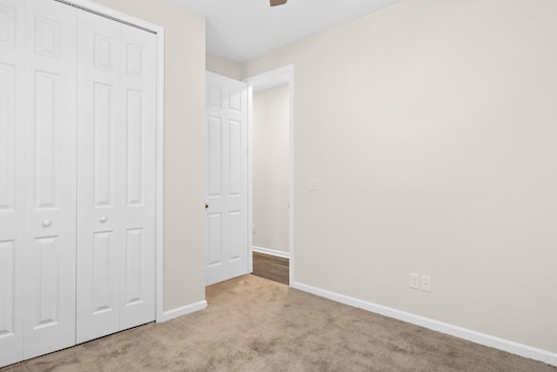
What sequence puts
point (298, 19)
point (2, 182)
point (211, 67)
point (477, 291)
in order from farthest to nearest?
point (211, 67) > point (298, 19) > point (477, 291) > point (2, 182)

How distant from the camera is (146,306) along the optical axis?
2.64 metres

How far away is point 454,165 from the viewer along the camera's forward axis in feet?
8.18

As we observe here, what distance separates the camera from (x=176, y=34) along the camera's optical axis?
2.78 m

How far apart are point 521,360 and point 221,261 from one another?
278 cm

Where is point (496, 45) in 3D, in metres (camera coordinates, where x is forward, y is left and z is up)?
(2.29, -1.49, 0.96)

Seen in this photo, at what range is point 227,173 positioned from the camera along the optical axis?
12.8 feet

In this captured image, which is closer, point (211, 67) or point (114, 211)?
point (114, 211)

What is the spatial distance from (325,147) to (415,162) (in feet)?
2.96

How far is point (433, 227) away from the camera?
2605 millimetres

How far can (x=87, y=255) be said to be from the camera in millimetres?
2331

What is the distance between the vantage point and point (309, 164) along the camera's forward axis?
343 cm

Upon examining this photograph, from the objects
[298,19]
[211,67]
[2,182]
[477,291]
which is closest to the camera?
[2,182]

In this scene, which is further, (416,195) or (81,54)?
(416,195)

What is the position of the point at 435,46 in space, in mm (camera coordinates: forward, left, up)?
(2578, -1212, 1075)

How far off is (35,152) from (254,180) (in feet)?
11.4

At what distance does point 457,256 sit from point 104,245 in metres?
2.59

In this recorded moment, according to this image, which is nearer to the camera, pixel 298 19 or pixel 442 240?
pixel 442 240

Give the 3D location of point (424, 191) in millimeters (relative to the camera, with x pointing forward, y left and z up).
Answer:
(2653, -1150, -45)

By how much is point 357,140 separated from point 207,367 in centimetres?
217

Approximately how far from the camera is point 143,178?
260 cm

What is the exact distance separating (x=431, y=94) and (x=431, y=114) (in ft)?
0.51

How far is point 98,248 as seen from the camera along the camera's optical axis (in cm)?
238
